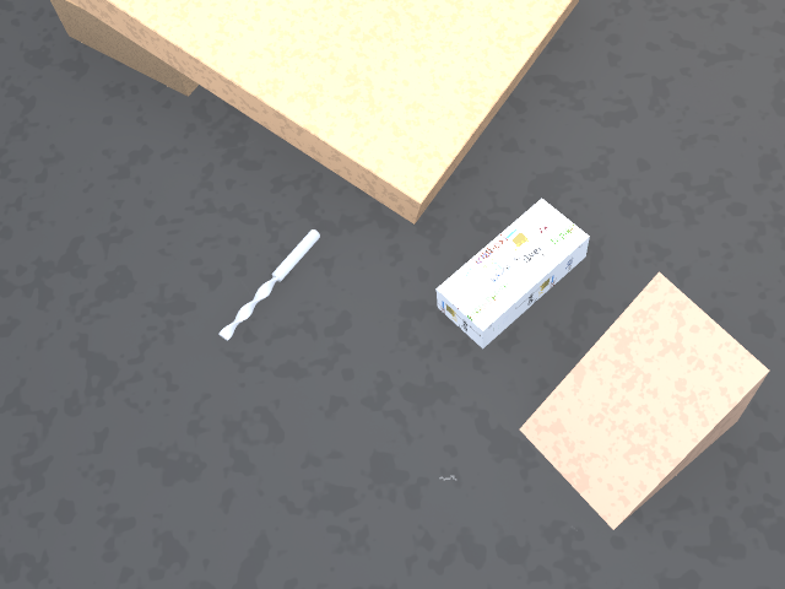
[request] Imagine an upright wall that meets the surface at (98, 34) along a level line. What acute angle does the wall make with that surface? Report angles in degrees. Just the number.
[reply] 0
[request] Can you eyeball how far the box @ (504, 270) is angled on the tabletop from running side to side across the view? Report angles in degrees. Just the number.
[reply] 42
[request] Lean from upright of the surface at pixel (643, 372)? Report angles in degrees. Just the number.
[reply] 54
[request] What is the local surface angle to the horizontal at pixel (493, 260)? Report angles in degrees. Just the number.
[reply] 0
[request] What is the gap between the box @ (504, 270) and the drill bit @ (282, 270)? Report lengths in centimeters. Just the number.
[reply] 6.0
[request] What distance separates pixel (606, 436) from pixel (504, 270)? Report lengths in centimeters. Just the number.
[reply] 7.5
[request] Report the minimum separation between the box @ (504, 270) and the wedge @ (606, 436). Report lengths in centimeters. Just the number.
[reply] 3.4
